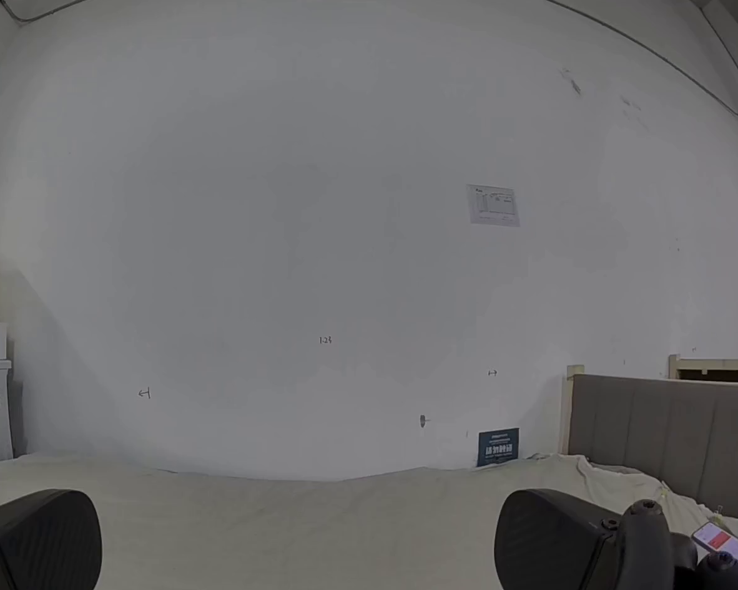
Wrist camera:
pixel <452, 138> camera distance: 54.4 inches
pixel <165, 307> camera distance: 43.2 inches
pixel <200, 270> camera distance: 44.8 inches
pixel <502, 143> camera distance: 56.0 inches
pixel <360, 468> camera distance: 44.1 inches
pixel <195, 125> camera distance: 47.9 inches
